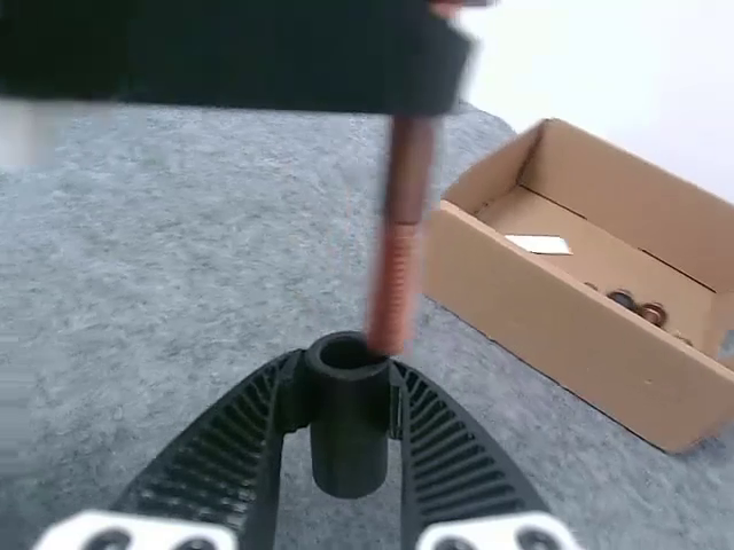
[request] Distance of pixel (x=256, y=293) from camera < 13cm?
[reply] no
